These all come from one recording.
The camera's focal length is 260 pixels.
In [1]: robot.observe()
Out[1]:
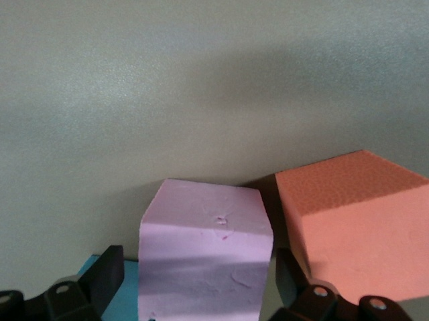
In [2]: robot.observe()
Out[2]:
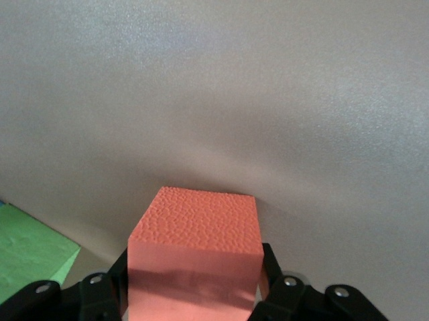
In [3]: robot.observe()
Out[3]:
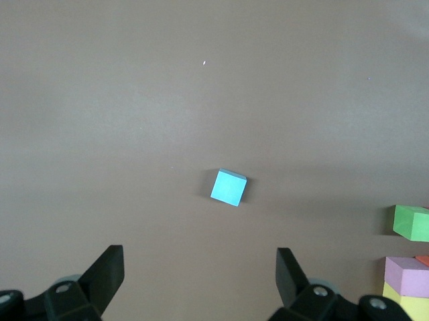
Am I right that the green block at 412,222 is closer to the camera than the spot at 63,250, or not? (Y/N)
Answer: Y
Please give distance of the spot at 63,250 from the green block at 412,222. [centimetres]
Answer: 79.6cm
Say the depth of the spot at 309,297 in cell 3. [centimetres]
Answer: 10.5cm
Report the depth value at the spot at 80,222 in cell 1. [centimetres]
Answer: 18.9cm
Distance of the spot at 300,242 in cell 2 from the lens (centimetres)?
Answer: 17.4cm
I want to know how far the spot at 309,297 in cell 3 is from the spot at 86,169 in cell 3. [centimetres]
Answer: 62.2cm
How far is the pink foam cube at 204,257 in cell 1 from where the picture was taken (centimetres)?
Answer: 12.5cm
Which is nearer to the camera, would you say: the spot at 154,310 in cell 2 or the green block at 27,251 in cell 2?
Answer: The spot at 154,310 in cell 2
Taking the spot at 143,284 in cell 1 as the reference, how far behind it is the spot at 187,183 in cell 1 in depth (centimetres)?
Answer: 4.3cm
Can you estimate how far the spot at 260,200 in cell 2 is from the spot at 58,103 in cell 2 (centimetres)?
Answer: 13.9cm
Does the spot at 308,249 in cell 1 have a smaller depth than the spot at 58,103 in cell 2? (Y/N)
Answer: Y
